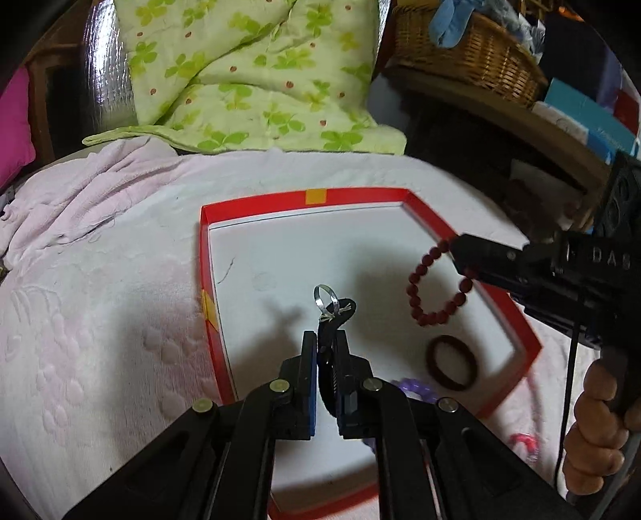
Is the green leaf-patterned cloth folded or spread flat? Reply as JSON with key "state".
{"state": "folded"}

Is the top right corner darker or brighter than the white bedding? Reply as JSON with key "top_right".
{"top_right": "darker"}

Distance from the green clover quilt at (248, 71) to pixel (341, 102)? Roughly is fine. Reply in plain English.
roughly 281 mm

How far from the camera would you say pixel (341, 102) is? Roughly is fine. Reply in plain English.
Around 582 mm.

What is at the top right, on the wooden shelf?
It is a brown woven wicker basket.

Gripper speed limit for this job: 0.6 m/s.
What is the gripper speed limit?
0.6 m/s

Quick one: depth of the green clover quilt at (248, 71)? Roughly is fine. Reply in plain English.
Estimated at 452 mm.

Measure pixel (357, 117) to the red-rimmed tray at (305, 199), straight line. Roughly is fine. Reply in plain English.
Around 541 mm, point to point.

